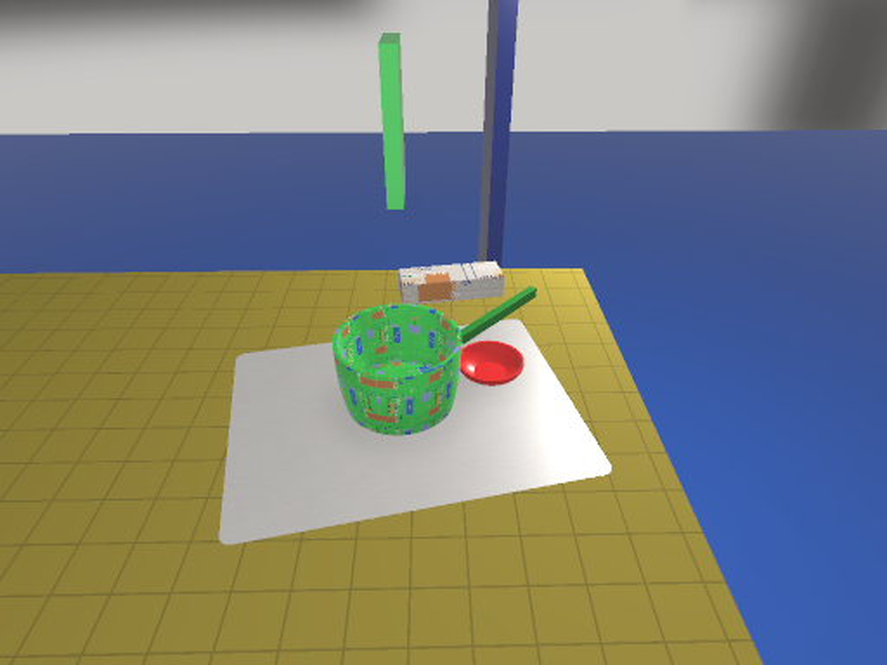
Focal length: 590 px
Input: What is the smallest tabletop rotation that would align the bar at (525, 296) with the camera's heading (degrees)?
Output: roughly 42 degrees
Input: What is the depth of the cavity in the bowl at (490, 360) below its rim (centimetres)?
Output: roughly 2.0 centimeters
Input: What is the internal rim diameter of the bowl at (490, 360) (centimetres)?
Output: roughly 8.1 centimeters
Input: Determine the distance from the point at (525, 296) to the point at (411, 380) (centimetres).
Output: roughly 34.4 centimeters
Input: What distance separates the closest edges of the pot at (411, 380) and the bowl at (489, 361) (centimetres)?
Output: roughly 0.9 centimeters
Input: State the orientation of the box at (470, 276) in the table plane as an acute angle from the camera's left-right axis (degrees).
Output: roughly 10 degrees
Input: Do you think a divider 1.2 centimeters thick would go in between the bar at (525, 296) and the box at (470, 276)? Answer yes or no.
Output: yes
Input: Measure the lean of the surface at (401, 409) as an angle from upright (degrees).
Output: roughly 5 degrees
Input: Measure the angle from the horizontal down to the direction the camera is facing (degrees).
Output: roughly 34 degrees
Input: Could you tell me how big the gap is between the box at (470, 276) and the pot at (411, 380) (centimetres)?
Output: roughly 14.4 centimeters
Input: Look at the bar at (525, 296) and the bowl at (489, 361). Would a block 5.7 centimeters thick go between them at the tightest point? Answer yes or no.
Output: no
